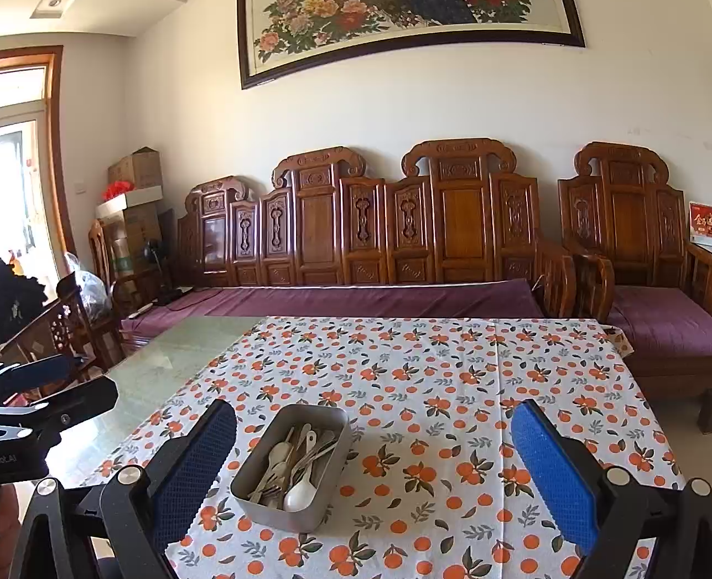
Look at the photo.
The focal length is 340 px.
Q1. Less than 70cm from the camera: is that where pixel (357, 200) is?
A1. no

